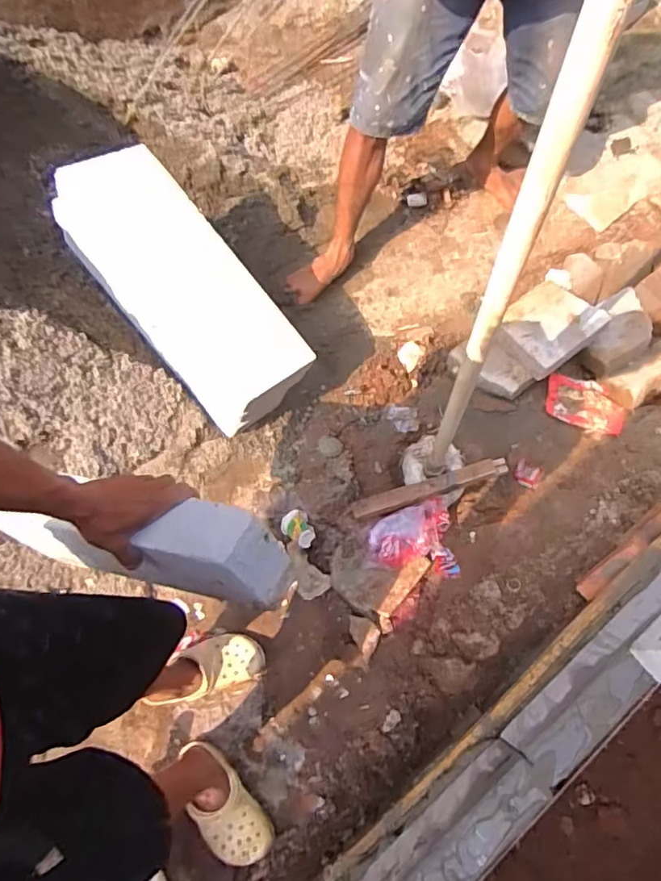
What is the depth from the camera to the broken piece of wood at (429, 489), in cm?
126.5
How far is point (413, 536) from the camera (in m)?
1.231
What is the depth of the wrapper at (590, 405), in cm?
153.0
